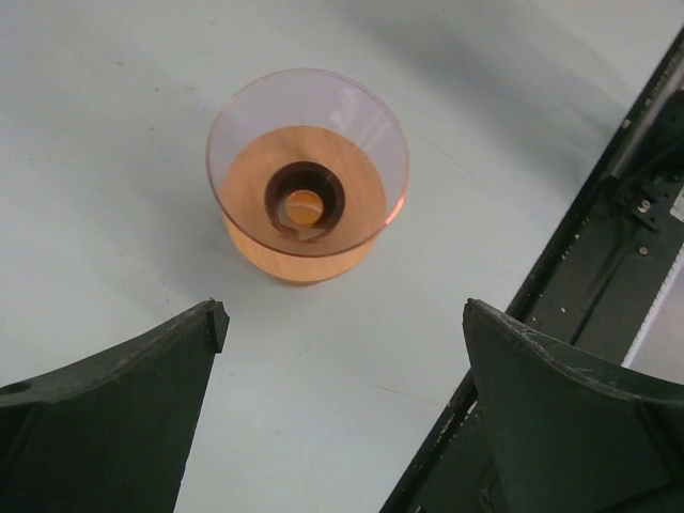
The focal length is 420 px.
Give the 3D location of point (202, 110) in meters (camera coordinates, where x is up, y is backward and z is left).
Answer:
(0.165, -0.459, 0.158)

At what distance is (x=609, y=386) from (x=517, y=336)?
3.4cm

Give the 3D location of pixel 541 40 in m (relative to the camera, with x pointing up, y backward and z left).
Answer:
(0.289, -0.544, -0.257)

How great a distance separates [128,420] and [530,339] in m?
0.096

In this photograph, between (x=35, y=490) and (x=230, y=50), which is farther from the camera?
(x=230, y=50)

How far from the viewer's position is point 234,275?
427 mm

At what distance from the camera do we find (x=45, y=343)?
1.282 feet

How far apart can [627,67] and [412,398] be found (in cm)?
52.2

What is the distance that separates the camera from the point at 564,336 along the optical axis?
1.517 feet

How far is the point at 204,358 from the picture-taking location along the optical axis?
13.6 cm

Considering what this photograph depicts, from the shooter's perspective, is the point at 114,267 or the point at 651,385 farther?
the point at 114,267

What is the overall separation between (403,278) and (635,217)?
0.303 m

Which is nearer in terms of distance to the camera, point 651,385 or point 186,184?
point 651,385

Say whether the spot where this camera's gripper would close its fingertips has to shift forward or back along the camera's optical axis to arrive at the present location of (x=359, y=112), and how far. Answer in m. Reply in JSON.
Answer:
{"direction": "forward", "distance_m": 0.131}

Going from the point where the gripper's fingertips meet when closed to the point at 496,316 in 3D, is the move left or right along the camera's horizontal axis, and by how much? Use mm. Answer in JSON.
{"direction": "right", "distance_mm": 48}

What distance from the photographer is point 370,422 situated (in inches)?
16.44

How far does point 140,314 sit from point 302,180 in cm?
22.2

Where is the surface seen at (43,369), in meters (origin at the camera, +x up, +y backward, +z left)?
(-0.102, -0.386, 0.283)

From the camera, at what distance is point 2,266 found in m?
0.399

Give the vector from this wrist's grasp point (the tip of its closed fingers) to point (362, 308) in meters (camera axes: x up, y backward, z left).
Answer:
(-0.033, -0.290, -0.020)

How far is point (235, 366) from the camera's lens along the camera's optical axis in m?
0.410

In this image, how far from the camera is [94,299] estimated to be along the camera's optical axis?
0.404 m

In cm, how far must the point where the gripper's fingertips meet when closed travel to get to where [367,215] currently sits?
17.1

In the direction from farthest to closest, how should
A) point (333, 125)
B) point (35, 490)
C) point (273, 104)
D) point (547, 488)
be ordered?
point (333, 125) > point (273, 104) > point (547, 488) > point (35, 490)

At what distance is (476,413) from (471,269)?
152 millimetres

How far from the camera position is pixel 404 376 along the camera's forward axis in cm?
43.2

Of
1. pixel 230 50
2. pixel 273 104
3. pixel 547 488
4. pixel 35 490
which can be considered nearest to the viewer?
pixel 35 490
